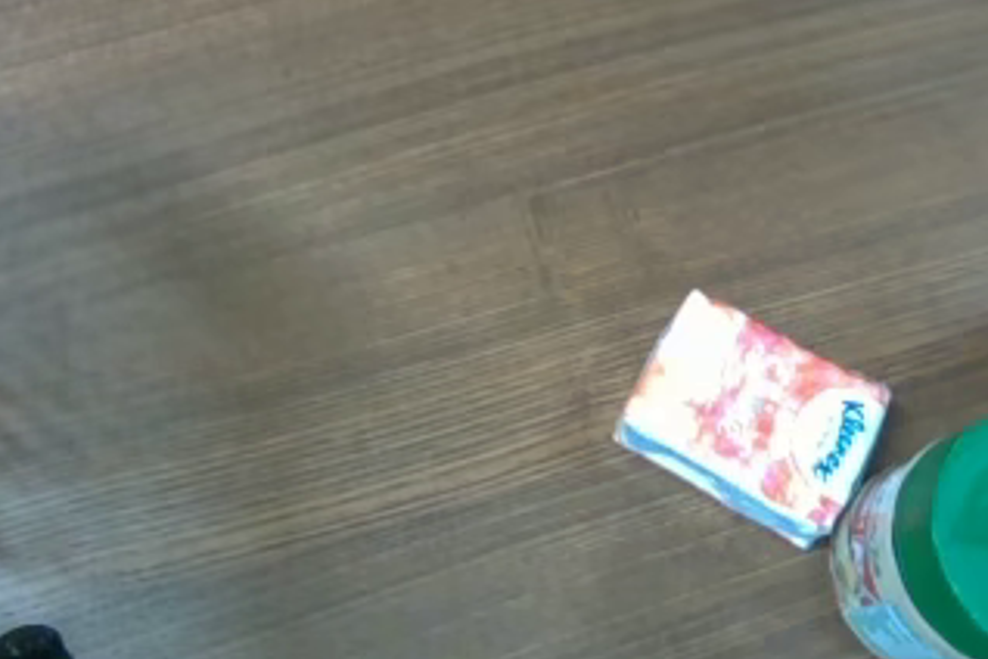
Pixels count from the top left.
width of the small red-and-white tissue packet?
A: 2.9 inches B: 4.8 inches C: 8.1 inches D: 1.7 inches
A: 2.9 inches
